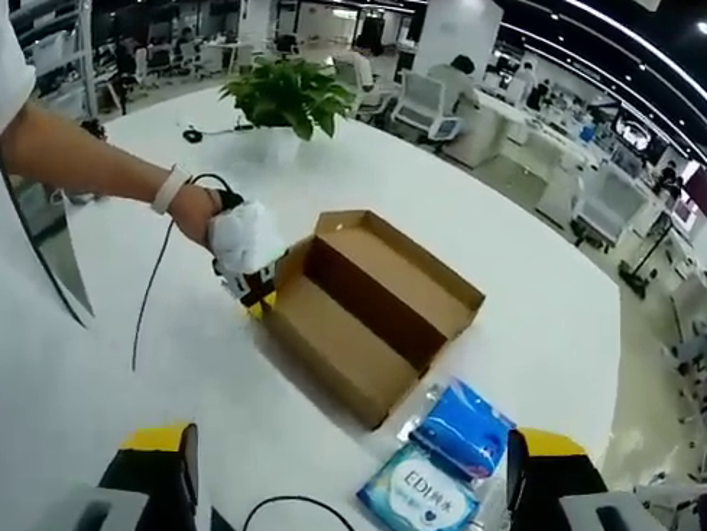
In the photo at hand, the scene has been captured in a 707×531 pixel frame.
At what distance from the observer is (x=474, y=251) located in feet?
2.419

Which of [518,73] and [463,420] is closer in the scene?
[463,420]

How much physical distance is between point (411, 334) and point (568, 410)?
1.277 ft

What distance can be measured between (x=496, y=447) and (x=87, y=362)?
0.669 m

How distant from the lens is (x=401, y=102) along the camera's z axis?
8.681 feet

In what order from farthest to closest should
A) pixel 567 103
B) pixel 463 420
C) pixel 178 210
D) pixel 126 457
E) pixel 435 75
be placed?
pixel 567 103
pixel 435 75
pixel 463 420
pixel 178 210
pixel 126 457

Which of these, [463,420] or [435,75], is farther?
[435,75]

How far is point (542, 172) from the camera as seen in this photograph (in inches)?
146.95

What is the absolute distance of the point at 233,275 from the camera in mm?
372

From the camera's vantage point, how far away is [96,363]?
14.16 inches

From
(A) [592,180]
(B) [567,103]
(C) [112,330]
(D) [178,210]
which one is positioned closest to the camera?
(D) [178,210]

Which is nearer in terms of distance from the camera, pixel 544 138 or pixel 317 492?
pixel 317 492

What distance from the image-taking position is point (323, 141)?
105.0 cm

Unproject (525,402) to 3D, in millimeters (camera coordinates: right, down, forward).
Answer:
(321, 243, 454)

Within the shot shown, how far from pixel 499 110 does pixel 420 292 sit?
3086 millimetres

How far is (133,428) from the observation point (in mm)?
311

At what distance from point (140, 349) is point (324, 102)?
736mm

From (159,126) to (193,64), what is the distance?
4.946 metres

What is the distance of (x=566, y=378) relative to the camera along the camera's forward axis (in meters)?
0.504

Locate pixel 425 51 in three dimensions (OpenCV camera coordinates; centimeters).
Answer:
(134.3, -394.8, 445.9)

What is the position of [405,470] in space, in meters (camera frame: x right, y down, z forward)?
(0.066, 0.246, 0.304)

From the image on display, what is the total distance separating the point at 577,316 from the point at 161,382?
93.9 cm

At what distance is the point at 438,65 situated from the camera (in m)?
2.412
